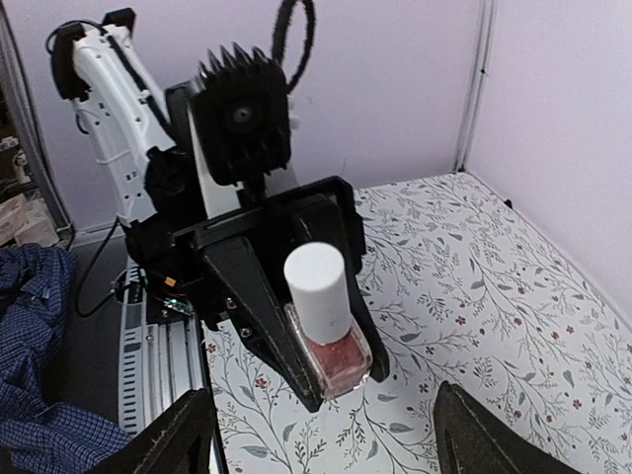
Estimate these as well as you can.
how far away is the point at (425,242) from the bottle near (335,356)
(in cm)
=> Approx. 55.5 cm.
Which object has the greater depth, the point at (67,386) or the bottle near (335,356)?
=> The point at (67,386).
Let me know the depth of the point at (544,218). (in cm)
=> Approx. 64.8 cm.
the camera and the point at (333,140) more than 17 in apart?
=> Yes.
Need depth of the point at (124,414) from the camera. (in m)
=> Approx. 0.355 m.
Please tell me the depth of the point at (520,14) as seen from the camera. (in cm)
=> Approx. 54.0 cm.
